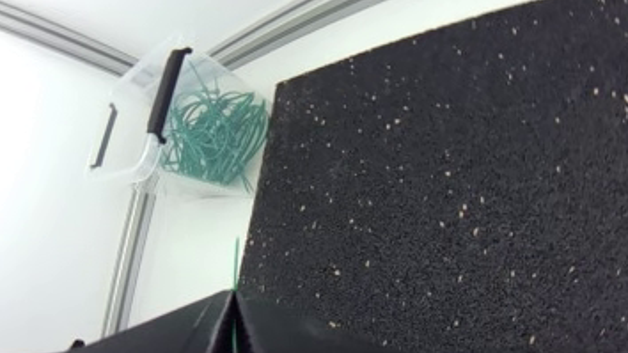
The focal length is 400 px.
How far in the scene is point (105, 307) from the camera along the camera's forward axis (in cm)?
70.2

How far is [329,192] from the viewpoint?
1.398 feet

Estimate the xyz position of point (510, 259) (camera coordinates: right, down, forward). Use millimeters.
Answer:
(150, 59, 274)

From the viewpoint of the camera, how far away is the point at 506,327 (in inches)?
10.14

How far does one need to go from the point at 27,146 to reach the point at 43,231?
0.167m

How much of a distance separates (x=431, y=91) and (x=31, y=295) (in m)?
0.738

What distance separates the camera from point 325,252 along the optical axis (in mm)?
403

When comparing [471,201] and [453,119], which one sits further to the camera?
[453,119]

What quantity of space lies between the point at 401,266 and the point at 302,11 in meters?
0.368

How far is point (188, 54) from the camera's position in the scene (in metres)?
0.433

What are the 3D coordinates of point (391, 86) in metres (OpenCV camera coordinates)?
(0.082, -0.093, 0.410)

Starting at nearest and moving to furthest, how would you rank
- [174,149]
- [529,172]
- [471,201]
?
1. [529,172]
2. [471,201]
3. [174,149]

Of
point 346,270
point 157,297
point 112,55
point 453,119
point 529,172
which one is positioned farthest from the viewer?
point 112,55

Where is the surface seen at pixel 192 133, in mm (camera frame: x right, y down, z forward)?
(-147, -53, 476)

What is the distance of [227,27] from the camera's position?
644 millimetres

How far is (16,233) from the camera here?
0.588 m

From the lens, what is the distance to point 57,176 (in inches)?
25.87

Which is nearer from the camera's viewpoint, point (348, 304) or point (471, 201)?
point (471, 201)

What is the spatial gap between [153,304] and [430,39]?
60.2 cm

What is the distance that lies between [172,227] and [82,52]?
398 millimetres

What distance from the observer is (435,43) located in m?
0.381

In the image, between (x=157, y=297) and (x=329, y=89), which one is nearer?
(x=329, y=89)

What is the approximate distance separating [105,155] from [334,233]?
439 mm
